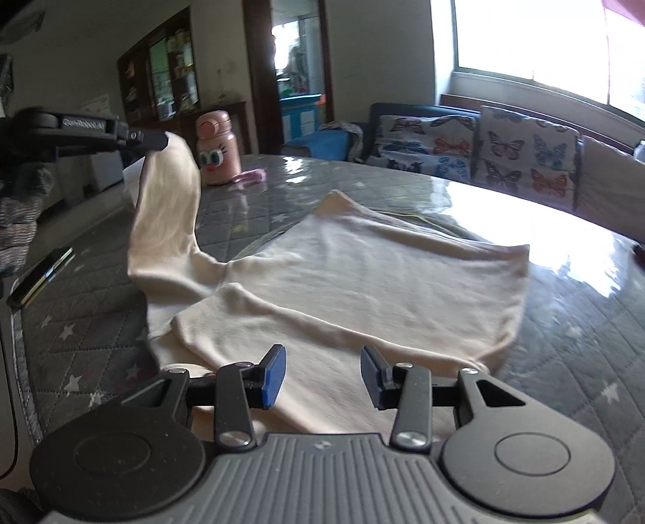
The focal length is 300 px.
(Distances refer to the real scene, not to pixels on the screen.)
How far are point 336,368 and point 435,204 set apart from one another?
12.92 inches

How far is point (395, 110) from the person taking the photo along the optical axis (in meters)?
1.66

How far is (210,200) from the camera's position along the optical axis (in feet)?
1.65

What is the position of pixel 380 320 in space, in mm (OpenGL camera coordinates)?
(48, -34, -244)

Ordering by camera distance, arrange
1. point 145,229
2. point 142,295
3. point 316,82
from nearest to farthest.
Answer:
point 145,229, point 142,295, point 316,82

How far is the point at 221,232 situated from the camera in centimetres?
39.4

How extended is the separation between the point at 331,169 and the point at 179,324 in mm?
470

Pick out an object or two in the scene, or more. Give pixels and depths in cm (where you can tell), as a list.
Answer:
- sleeve (169, 210)
- pink cartoon bottle (216, 149): 52.5 cm
- small pink cloth (250, 176): 55.2 cm
- dark phone (40, 278)
- grey quilted table (585, 323)

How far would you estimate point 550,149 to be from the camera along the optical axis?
1.14 m

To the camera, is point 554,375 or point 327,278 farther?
point 327,278

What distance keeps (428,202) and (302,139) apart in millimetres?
1270

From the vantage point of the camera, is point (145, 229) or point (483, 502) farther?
point (145, 229)

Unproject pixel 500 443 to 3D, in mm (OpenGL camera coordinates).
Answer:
(38, -35, -49)

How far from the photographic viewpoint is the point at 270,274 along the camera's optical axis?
30.4cm

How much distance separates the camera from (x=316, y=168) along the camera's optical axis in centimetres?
60.1

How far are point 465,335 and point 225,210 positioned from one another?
15.45 inches

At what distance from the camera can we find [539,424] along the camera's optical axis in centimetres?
5.1

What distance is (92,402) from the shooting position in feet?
0.59
